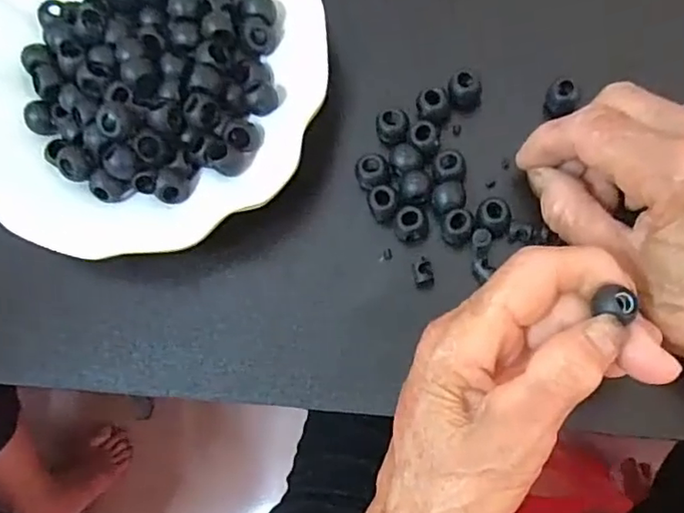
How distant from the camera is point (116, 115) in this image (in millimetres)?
286

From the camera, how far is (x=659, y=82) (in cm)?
34.0

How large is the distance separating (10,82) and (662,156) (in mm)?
291

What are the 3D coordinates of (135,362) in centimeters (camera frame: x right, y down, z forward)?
(-9.4, 5.2, 28.8)

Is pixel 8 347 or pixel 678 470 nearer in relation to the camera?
pixel 8 347

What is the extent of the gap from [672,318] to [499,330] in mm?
70

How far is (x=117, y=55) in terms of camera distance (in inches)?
11.99

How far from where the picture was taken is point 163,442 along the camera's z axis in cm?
109.9

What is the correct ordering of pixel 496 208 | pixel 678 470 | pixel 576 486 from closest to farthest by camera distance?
1. pixel 496 208
2. pixel 678 470
3. pixel 576 486

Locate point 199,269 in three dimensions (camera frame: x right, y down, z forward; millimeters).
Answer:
(-64, 9, 293)

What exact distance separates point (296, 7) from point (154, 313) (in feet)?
0.53

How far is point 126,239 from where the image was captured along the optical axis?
287 millimetres

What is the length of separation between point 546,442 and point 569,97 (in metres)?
0.17

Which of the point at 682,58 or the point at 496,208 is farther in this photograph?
the point at 682,58

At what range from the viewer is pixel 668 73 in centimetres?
33.7

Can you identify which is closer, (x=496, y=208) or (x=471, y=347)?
(x=471, y=347)

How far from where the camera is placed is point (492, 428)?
18.4 centimetres

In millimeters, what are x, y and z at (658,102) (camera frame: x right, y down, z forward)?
(121, -57, 230)

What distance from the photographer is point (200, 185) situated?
0.30 meters

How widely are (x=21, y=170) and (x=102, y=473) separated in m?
0.90

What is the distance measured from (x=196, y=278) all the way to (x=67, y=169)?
0.07 m

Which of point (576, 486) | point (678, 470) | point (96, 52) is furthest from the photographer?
point (576, 486)

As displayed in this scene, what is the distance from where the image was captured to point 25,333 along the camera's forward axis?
291 millimetres
